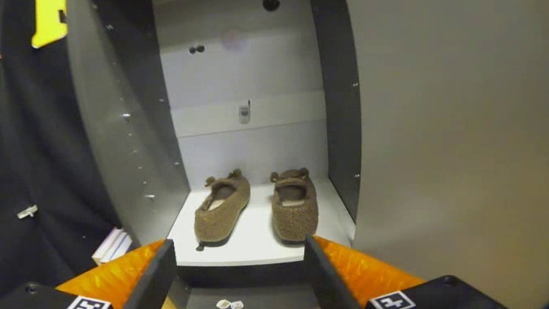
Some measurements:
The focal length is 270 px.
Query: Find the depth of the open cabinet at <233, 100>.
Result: Depth: 57.1 cm.
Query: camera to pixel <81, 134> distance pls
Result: Roughly 67.2 cm.
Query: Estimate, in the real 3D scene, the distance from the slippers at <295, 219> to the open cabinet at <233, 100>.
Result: About 32.2 cm.
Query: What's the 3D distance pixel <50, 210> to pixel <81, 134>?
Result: Estimated: 42.8 cm.
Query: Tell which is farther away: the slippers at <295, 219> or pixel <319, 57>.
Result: It's pixel <319, 57>.
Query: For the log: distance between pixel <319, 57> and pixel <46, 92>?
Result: It's about 81.7 cm.
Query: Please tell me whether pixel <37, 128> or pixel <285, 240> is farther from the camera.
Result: It's pixel <37, 128>.
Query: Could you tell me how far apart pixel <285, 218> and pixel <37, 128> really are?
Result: My estimate is 85.3 cm.
